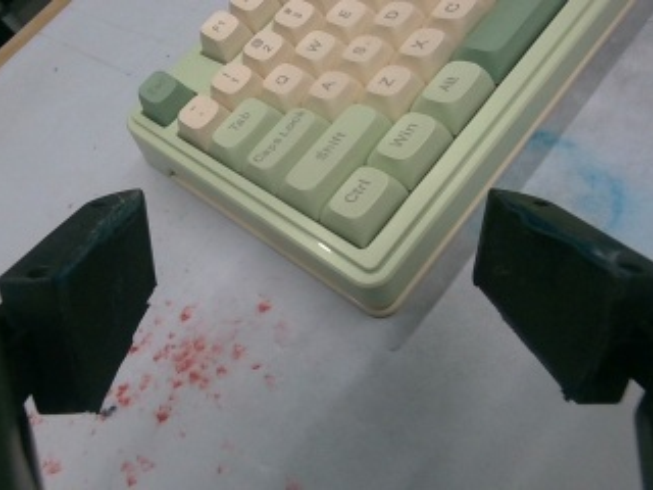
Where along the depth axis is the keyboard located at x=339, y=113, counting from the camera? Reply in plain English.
In camera coordinates, the keyboard located at x=339, y=113 has a depth of 15.4 cm.
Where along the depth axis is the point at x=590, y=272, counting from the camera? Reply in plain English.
In camera coordinates, the point at x=590, y=272 has a depth of 7.6 cm.
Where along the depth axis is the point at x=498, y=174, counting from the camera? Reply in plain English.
In camera coordinates, the point at x=498, y=174 has a depth of 15.0 cm.
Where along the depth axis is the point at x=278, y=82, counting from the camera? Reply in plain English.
In camera coordinates, the point at x=278, y=82 has a depth of 16.4 cm.
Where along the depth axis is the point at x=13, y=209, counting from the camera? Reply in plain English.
In camera coordinates, the point at x=13, y=209 has a depth of 23.3 cm.
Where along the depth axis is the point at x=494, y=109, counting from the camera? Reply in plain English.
In camera coordinates, the point at x=494, y=109 has a depth of 14.1 cm.
